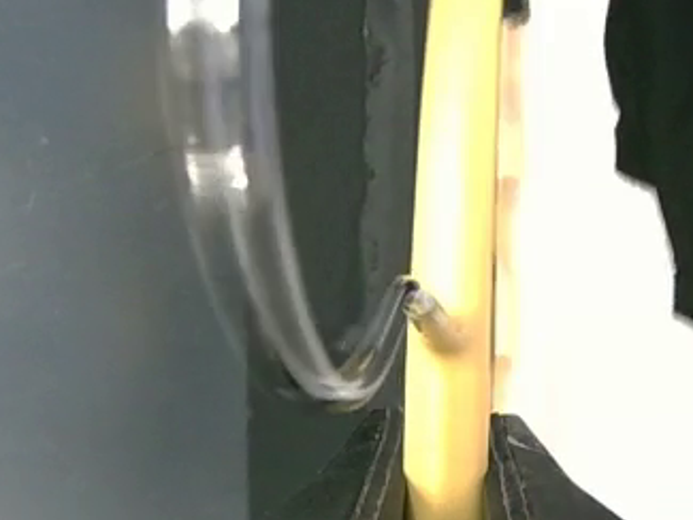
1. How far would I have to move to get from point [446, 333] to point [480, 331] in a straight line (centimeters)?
About 0.5 centimeters, straight-line.
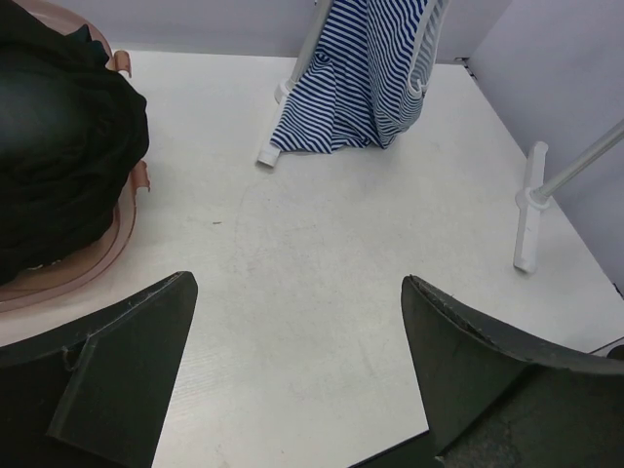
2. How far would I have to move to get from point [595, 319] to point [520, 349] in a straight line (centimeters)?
About 77.4 centimeters, straight-line.
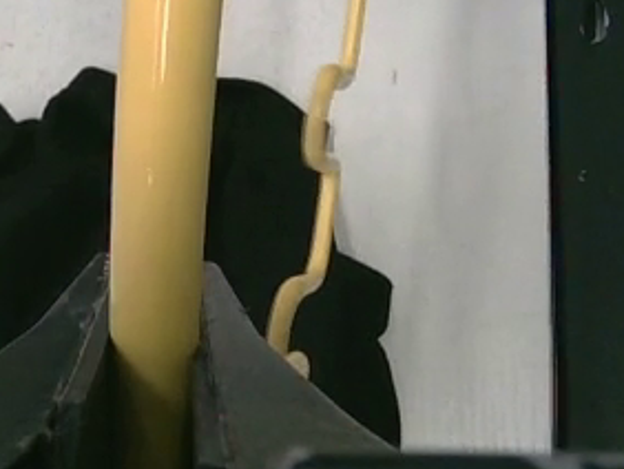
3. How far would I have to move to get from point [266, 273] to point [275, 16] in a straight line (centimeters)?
About 11.6 centimeters, straight-line.
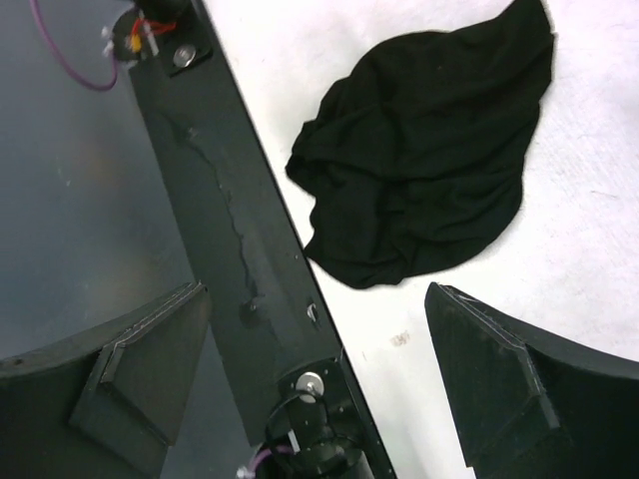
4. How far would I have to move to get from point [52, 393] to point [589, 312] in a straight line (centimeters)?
About 42.6 centimeters, straight-line.
